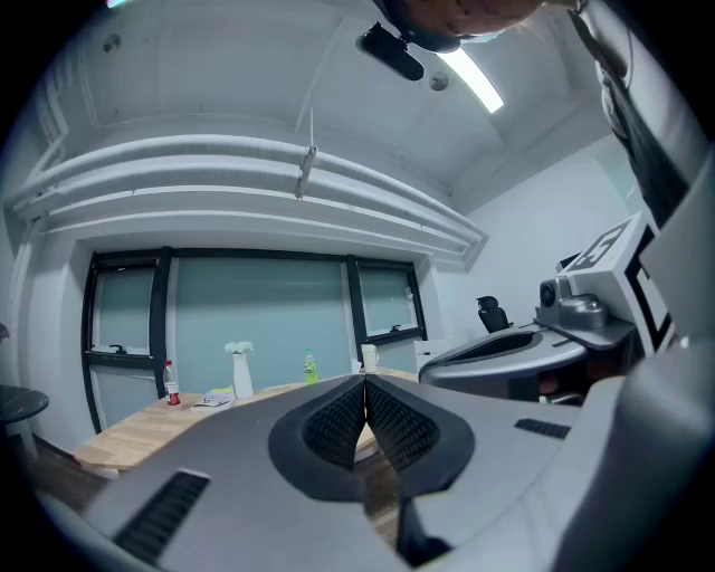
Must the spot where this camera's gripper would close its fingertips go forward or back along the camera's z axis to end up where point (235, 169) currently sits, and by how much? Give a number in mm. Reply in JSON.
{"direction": "forward", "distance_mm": 638}

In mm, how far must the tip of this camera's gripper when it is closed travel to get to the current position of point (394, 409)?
40

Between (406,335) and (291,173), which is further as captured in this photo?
(406,335)

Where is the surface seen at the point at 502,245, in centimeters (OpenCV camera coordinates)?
(201.9, -60.8, 193.2)

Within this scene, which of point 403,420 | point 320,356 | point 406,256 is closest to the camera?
point 403,420

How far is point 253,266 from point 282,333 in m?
0.629

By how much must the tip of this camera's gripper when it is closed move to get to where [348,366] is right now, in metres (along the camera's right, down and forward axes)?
(-0.121, 0.691, 1.378)

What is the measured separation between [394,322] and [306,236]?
1307 millimetres

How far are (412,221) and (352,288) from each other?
2.991ft

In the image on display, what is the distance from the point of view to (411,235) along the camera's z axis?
1845mm

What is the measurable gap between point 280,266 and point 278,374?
927mm

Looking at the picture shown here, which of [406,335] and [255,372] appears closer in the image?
[255,372]

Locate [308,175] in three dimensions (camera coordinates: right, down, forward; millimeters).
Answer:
(-321, -705, 918)

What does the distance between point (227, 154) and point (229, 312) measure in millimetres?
1088

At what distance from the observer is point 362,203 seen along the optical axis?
1263 mm

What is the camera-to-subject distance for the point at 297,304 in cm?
141.8

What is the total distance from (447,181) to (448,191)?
0.186 meters

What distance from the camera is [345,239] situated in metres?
1.419

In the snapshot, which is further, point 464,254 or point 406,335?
point 464,254

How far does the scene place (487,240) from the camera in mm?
2124

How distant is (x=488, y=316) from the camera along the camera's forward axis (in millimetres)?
1636

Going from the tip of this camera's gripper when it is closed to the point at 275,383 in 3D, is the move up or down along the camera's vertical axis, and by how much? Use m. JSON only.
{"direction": "down", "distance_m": 0.712}

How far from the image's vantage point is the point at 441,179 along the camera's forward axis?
2505 millimetres

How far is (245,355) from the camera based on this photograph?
0.757 metres

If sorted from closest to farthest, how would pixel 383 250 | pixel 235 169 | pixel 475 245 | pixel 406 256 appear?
pixel 235 169, pixel 383 250, pixel 406 256, pixel 475 245

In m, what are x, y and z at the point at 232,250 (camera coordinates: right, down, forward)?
(-1.061, -0.310, 1.191)

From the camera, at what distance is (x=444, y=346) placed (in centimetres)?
128.4
